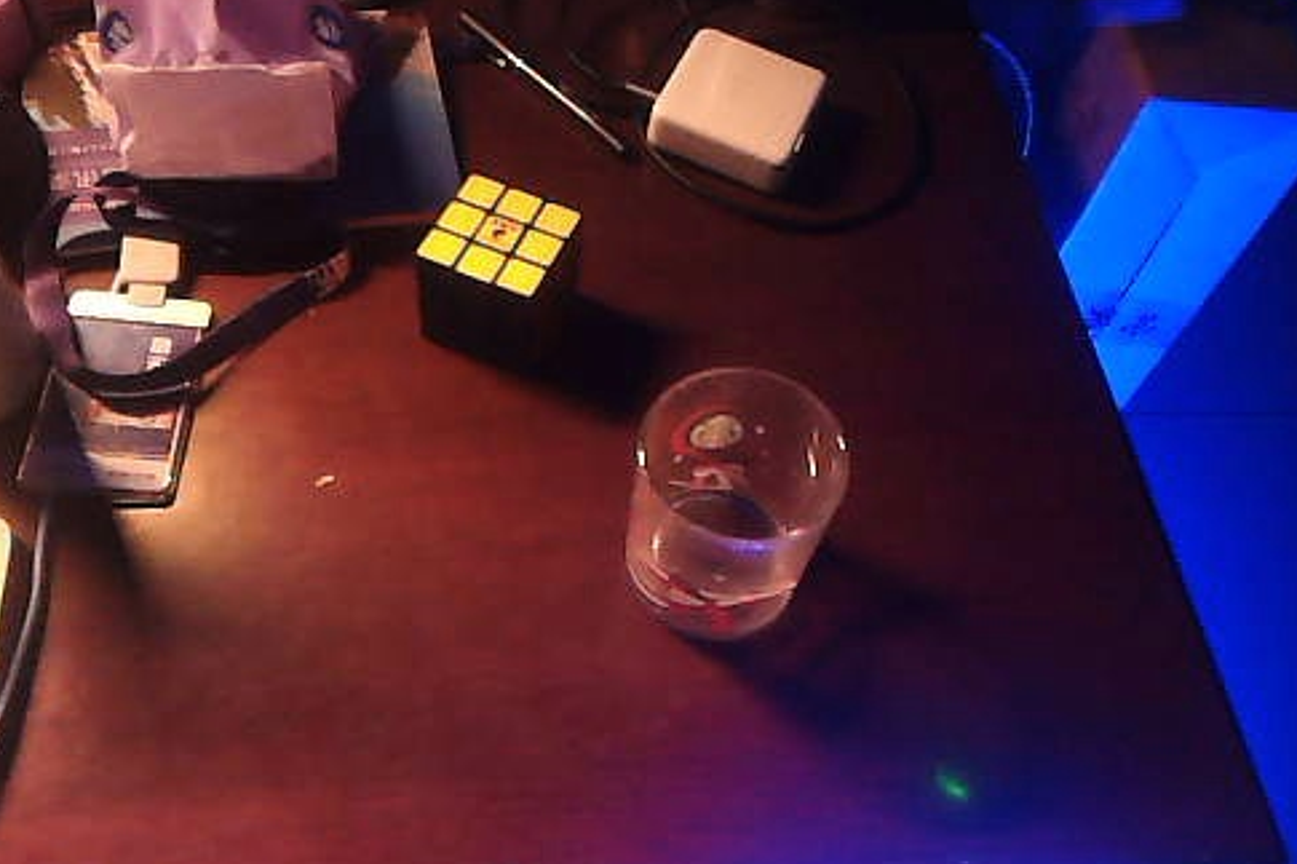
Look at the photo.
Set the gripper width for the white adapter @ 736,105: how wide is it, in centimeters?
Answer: The white adapter @ 736,105: about 7.9 centimeters.
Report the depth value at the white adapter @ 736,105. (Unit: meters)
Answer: It's 0.647 meters away.
